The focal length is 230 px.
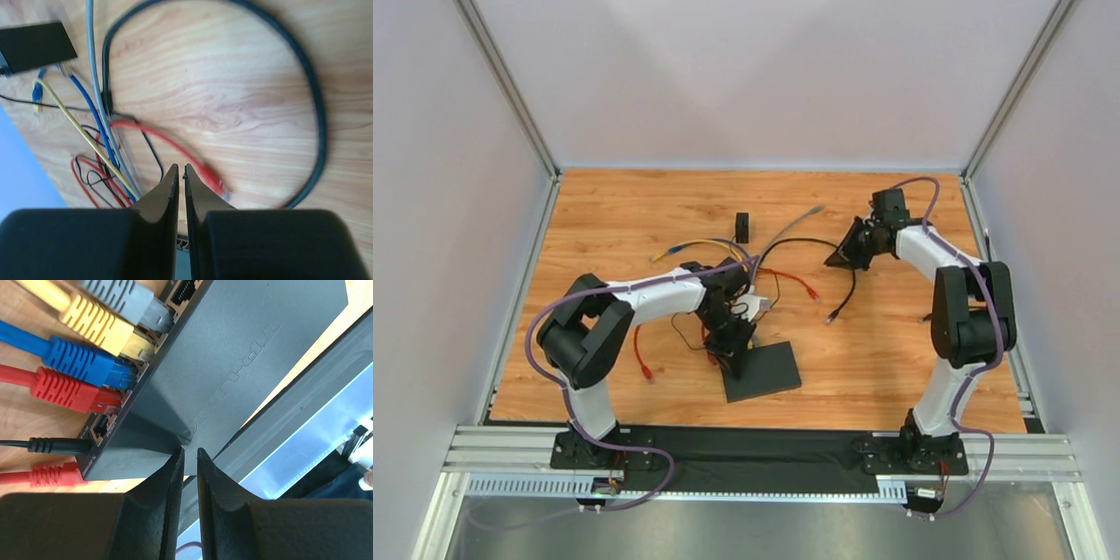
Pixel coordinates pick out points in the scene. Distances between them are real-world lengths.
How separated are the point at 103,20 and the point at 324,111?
20.7cm

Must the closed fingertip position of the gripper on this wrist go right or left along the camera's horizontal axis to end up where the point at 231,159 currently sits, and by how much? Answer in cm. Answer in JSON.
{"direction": "right", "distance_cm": 4.4}

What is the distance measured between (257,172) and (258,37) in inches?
4.25

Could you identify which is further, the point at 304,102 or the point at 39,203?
the point at 39,203

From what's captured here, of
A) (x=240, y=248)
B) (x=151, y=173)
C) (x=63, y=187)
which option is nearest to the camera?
(x=240, y=248)

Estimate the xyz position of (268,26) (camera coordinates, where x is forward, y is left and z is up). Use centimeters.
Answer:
(13.3, -5.0, 6.7)

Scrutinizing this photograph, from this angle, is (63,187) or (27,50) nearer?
(27,50)

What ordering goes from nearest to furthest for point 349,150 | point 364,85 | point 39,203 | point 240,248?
1. point 240,248
2. point 364,85
3. point 349,150
4. point 39,203

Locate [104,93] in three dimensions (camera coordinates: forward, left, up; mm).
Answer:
(267, 93, 54)

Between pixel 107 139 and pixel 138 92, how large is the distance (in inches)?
4.31

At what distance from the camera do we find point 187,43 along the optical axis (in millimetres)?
171

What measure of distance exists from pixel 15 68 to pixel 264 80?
0.240 meters

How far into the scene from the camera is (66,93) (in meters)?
0.344

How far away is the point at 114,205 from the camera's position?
1.535ft

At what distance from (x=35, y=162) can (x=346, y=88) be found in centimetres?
84.8

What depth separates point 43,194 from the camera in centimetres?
76.1

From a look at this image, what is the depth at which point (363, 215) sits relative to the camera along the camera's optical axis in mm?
155

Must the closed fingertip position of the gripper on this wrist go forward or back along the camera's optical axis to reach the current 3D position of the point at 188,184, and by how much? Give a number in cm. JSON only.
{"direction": "back", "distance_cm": 4.3}

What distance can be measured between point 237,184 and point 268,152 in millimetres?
52

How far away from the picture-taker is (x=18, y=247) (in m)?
0.031

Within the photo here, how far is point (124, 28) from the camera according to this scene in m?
0.204

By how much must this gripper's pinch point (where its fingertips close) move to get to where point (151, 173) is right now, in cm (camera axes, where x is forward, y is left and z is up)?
(15.6, 4.2, -2.6)

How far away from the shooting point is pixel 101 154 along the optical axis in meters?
0.314

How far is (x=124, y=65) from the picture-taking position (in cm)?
23.0

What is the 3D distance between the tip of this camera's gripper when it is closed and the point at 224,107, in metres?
0.065

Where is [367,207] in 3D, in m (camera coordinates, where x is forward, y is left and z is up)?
(0.150, -0.124, -0.046)
